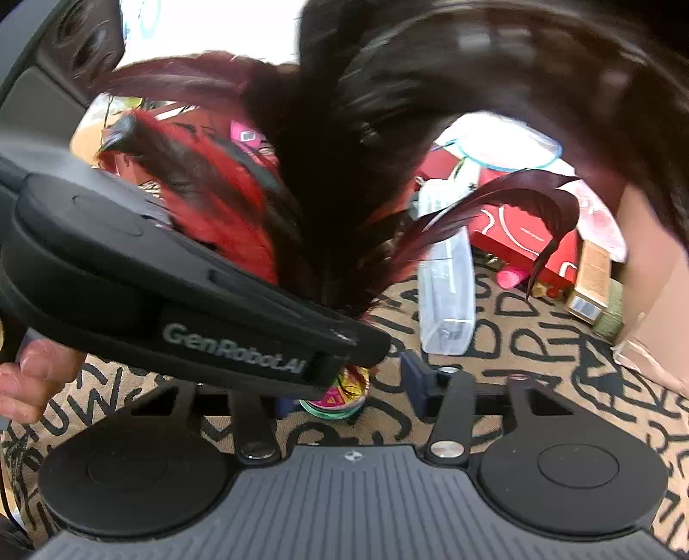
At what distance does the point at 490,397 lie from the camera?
82 mm

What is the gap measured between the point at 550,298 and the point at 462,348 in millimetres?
115

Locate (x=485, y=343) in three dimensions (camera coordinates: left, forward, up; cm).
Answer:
(-8.9, 20.0, -4.3)

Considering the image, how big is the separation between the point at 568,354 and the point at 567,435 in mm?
171

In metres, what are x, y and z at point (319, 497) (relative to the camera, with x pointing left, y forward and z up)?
(0.006, 0.044, -0.037)

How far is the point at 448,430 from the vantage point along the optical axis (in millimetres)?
64

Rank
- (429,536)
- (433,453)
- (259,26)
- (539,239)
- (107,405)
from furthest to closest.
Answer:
(259,26), (539,239), (107,405), (433,453), (429,536)

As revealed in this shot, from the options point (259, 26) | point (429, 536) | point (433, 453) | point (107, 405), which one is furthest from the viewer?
point (259, 26)

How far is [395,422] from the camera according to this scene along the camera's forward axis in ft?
0.518

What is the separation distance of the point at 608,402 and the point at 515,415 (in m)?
0.156

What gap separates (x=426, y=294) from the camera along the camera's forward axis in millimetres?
222

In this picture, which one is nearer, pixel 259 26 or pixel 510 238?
pixel 510 238

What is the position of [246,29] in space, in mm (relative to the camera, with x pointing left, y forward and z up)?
(289, 640, 676)

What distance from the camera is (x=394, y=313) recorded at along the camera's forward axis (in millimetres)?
215

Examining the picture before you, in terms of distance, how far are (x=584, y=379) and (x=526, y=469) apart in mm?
174

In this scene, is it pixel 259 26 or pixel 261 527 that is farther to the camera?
pixel 259 26

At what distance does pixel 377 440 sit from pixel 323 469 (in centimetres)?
11.1

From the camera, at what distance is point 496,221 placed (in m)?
0.265

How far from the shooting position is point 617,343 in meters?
0.185

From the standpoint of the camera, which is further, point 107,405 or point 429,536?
point 107,405

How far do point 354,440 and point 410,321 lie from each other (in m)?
0.088

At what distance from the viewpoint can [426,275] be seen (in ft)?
0.757

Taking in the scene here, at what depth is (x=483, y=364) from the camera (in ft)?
0.605
